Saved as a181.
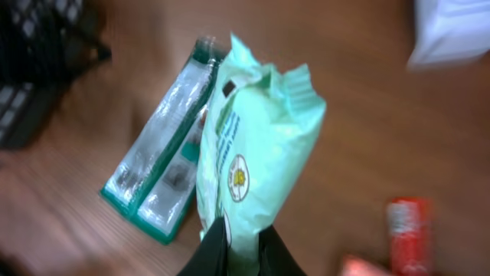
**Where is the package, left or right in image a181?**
left

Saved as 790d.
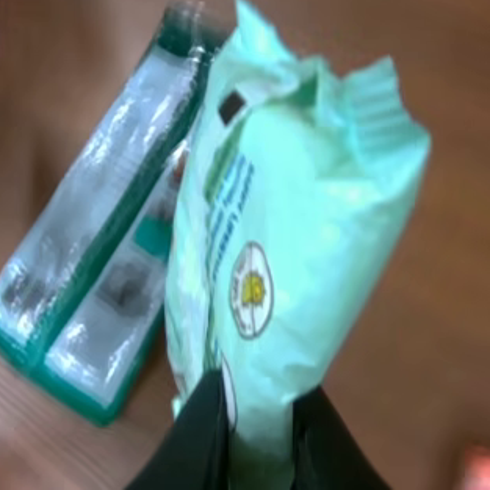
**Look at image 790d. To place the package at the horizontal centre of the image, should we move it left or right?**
right

